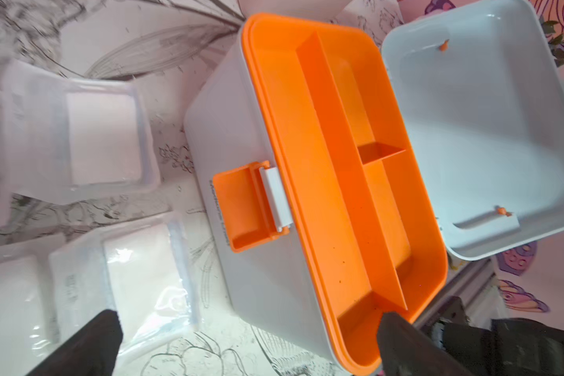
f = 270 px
Sideways, where's the lid @ (512,179) compared to the fingertips? Answer in a sentence.
Compared with the fingertips, the lid @ (512,179) sits off to the side by 24.7 centimeters right.
Along the gripper's forward direction, how far do the fingertips have left to the lid @ (512,179)? Answer in a sentence.
The fingertips would draw even with the lid @ (512,179) after a forward move of 15.9 centimeters.
